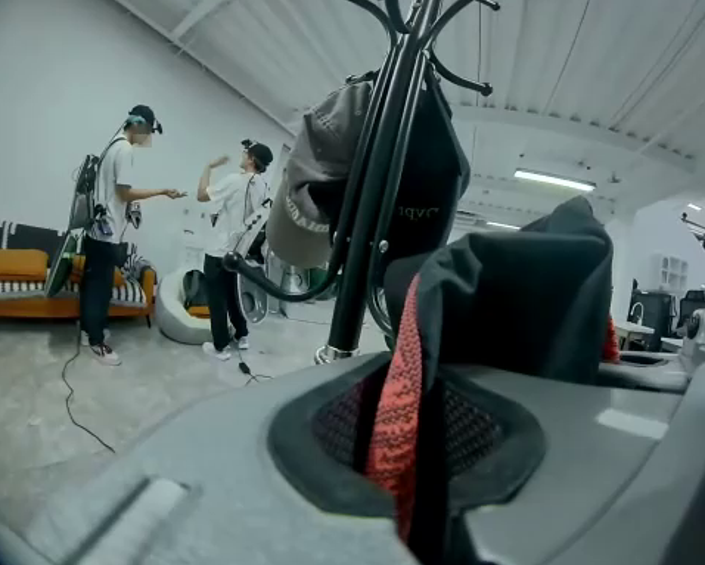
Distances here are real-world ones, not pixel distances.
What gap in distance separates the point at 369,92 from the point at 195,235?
278.7 centimetres

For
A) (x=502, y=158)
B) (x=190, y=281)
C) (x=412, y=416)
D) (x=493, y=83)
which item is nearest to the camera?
(x=412, y=416)

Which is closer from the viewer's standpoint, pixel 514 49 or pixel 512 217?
pixel 514 49

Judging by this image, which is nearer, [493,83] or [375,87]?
[375,87]

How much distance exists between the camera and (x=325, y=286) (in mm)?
235

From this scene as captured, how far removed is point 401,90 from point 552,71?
7.403 feet

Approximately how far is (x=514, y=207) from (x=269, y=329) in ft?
15.044

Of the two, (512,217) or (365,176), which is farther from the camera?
(512,217)

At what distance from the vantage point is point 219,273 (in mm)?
1605

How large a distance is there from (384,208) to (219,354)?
82.07 inches

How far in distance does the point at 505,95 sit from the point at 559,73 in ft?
1.947

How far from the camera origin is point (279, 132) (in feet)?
9.909

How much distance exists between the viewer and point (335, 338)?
0.229 m

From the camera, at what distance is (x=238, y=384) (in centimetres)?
156.4

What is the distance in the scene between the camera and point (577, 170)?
6.242 ft

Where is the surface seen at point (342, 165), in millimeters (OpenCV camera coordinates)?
(-15, -136, 241)

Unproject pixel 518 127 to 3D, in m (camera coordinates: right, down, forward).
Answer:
(1.701, -1.599, 1.558)

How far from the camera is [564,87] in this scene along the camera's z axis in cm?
93.0

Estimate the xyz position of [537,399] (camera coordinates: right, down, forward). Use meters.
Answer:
(0.055, 0.040, 0.053)

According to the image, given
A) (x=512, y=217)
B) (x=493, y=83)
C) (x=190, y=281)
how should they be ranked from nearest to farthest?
(x=493, y=83)
(x=190, y=281)
(x=512, y=217)

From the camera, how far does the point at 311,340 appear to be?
2.659m

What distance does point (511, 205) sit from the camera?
3.414m

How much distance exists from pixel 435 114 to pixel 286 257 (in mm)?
278
